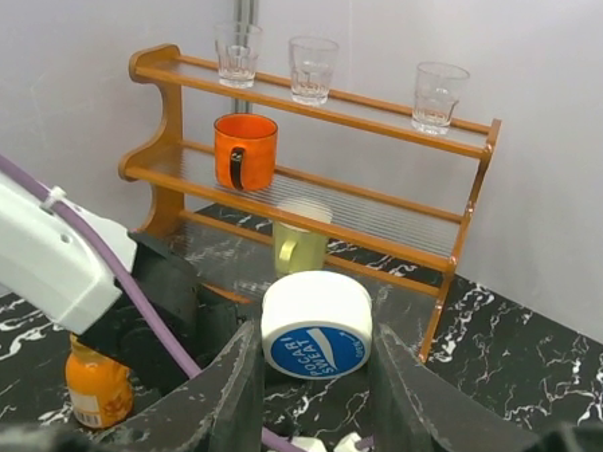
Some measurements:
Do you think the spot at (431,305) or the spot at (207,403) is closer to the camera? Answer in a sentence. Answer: The spot at (207,403) is in front.
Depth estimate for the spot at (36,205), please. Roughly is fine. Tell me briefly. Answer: Looks like 306 mm.
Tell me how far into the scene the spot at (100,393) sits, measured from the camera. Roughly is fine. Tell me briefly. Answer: 550 mm or so.
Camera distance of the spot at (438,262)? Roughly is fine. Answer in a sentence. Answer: That's 639 mm.
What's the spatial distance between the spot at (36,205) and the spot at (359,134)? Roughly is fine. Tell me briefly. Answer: Somewhere around 677 mm.
